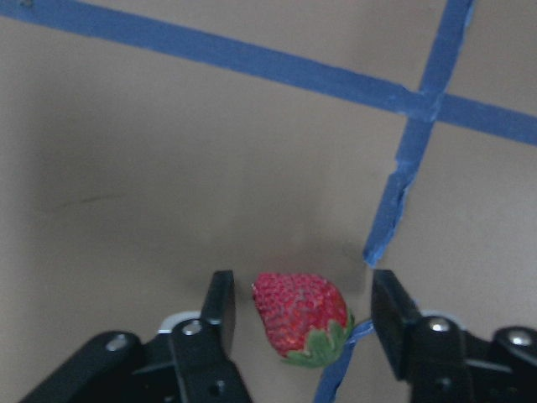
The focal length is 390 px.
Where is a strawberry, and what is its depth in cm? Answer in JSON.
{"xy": [308, 321], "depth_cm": 12.8}
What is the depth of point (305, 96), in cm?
13.6
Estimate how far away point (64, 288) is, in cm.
15.5
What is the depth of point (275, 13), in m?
0.129
